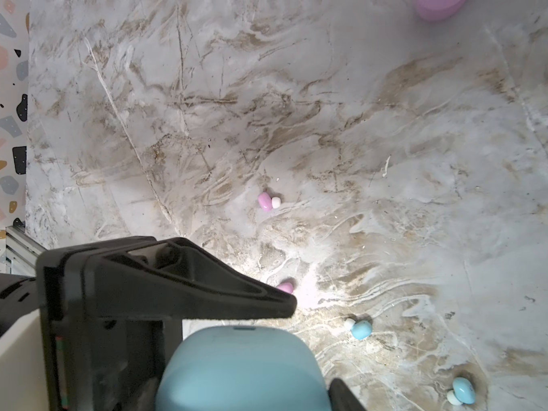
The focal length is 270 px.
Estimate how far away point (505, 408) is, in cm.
24.8
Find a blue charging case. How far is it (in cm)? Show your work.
Pixel: (242, 402)
Edge pixels: (156, 397), (328, 397)
Apparent size = 328 - 156 = 172 px
True size ~ 5.6 cm
Depth = focal length * true size / apparent size = 270 * 5.6 / 172 = 8.8 cm
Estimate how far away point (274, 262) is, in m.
0.331
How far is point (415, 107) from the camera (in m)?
0.245
